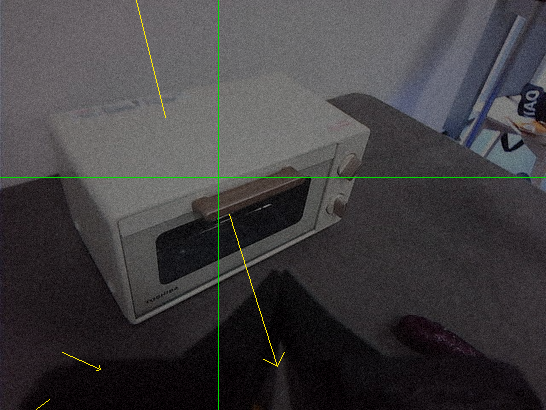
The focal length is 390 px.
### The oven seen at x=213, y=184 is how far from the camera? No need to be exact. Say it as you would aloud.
Forty-one centimetres

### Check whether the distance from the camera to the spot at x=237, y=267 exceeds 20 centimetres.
Yes

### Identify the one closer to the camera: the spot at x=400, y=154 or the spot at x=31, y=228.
The spot at x=31, y=228

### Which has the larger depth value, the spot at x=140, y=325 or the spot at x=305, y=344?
The spot at x=140, y=325

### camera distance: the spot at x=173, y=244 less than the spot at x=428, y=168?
Yes

